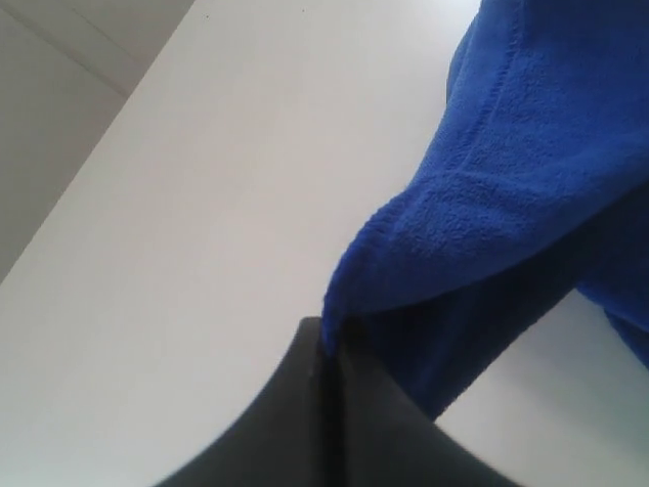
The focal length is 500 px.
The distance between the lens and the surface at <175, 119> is 0.475 metres.
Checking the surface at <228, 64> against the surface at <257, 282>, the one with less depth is the surface at <257, 282>.
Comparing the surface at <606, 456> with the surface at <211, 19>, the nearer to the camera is the surface at <606, 456>.
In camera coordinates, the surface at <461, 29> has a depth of 0.313 metres.
